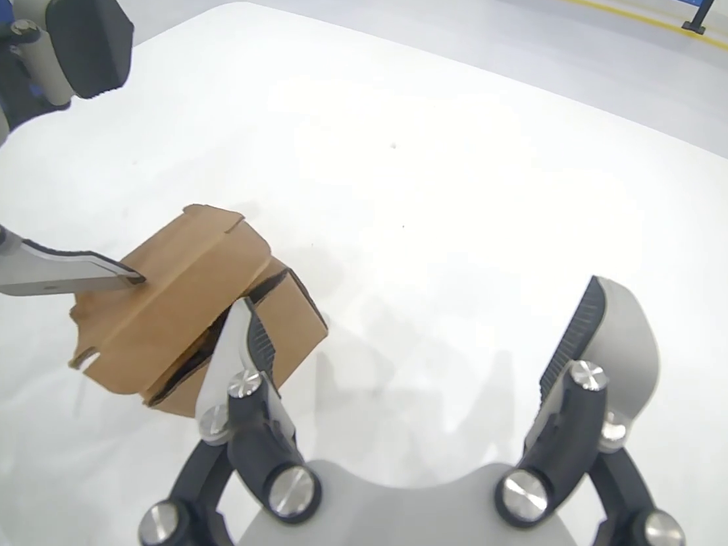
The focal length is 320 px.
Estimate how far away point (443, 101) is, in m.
0.358
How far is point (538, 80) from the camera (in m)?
1.612
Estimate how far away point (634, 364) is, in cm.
6.9
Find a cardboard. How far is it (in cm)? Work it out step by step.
Location: (153, 336)
Edges: (113, 392), (278, 260)
Size in the image = √((278 - 113)² + (392 - 260)²) = 211 px
Actual size ≈ 8.2 cm
Distance from the camera = focal length × actual size / size in the image = 320 × 8.2 / 211 = 12.4 cm
